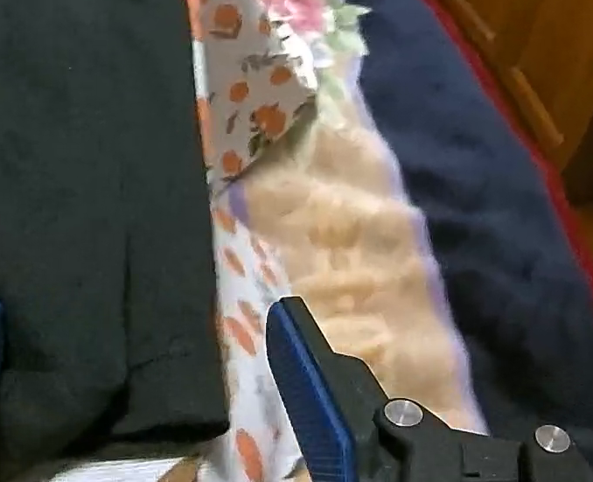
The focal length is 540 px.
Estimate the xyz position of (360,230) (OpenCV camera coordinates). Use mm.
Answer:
(56, -8, 475)

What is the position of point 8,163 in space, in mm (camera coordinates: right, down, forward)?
(-80, -21, 138)

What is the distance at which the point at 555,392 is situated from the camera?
0.425 meters

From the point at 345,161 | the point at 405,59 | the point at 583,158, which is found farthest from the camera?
the point at 583,158

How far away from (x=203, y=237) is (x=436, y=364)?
12.85 inches

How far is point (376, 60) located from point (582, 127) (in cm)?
71.9

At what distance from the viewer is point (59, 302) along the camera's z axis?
12.0cm

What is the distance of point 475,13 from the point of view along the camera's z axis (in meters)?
1.422

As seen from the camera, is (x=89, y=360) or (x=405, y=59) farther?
(x=405, y=59)

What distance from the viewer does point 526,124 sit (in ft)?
4.223

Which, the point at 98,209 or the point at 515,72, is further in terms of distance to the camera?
the point at 515,72

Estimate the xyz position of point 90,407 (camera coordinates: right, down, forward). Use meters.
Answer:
(-0.042, 0.037, 0.109)

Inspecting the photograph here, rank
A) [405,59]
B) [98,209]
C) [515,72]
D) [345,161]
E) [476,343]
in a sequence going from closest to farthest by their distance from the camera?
[98,209], [476,343], [345,161], [405,59], [515,72]

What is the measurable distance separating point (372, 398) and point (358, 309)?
336 mm

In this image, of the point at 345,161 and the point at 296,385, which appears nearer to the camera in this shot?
the point at 296,385

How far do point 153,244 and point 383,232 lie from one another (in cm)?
35.8

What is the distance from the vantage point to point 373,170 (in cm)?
51.6

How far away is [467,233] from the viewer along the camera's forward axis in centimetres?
49.3

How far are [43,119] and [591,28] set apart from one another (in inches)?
45.53

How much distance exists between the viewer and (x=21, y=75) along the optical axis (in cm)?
15.5

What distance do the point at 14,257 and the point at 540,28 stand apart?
1.319m

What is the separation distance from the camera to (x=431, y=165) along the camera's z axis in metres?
0.531

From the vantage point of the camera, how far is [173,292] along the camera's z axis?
13.3 centimetres
